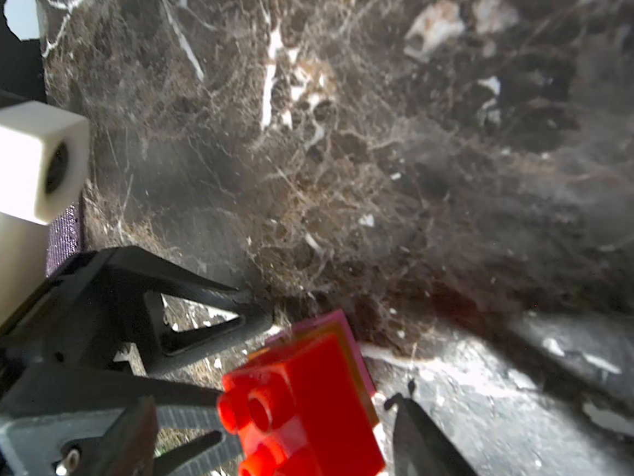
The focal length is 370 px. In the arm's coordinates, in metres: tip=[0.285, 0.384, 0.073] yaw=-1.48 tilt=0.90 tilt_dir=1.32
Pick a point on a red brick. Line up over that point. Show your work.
Red brick: pixel (313, 426)
Where the gripper would land: (329, 375)
Gap right in the image ≈ 0.002 m
Gap up in the image ≈ -0.011 m
Image right, in the arm's axes = (cos(yaw), sin(yaw)) = (cos(-1.48), sin(-1.48)) = (0.091, -0.996)
Image up, in the arm's axes = (-sin(yaw), cos(yaw)) = (0.996, 0.091)
Move = gap right × image right + gap up × image up = 0.002 × (0.091, -0.996) + (-0.011) × (0.996, 0.091) = (-0.011, -0.003) m
Goal = tip + move = (0.285, 0.384) + (-0.011, -0.003) = (0.274, 0.381) m
Distance to move = √((-0.011)² + (-0.003)²) = 0.011 m
Lined up before the move (within 0.02 m)? 0.011 < 0.02, so yes
